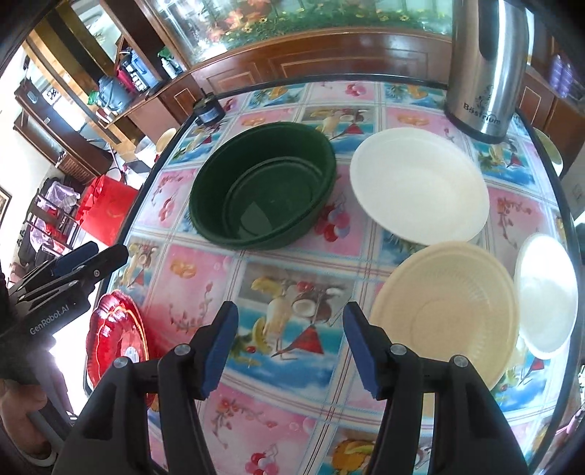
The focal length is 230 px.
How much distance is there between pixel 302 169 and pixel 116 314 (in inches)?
14.18

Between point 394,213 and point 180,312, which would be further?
point 180,312

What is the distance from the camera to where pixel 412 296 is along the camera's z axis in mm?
181

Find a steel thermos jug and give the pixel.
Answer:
(486, 69)

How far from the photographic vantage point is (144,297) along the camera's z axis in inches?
11.52

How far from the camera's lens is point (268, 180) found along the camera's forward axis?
0.300 meters

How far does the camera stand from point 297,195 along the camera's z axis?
0.276 m

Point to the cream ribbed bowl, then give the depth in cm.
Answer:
(445,311), 17.8 cm

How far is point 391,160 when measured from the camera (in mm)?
222

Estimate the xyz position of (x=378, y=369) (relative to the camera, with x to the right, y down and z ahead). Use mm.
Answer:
(31, 43, 67)

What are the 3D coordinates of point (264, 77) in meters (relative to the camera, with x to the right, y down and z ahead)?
(-0.145, -0.918, 0.958)

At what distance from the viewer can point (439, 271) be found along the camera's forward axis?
0.166m

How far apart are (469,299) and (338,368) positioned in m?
0.148

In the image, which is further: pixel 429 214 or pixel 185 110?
pixel 185 110

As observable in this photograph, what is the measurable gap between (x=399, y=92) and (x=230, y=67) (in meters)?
1.061

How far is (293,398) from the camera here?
18.8 centimetres

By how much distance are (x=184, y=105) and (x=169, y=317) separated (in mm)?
1400

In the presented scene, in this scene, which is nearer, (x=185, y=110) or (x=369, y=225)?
(x=369, y=225)

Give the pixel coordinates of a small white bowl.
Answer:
[546, 296]

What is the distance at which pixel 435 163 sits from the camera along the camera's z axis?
217 mm
